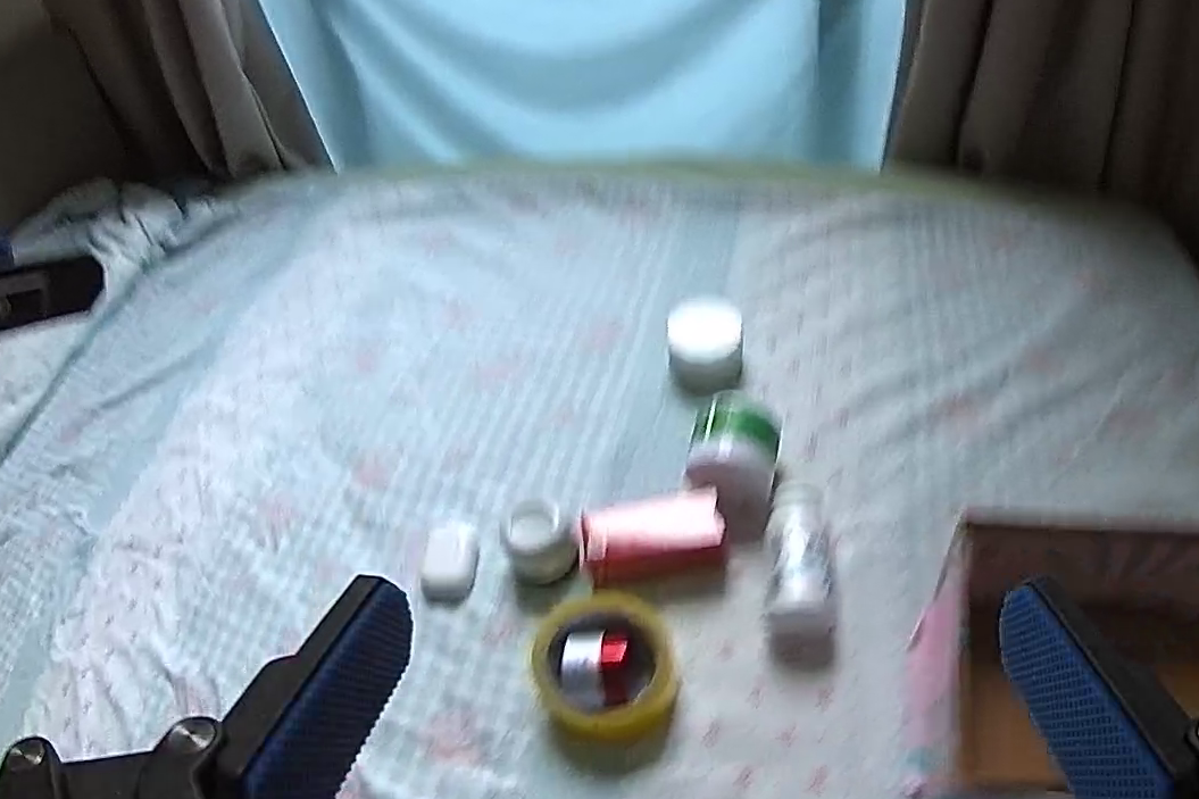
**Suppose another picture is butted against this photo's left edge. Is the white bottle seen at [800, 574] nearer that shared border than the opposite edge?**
no

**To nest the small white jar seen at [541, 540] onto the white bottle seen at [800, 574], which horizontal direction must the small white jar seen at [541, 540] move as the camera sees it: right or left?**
right

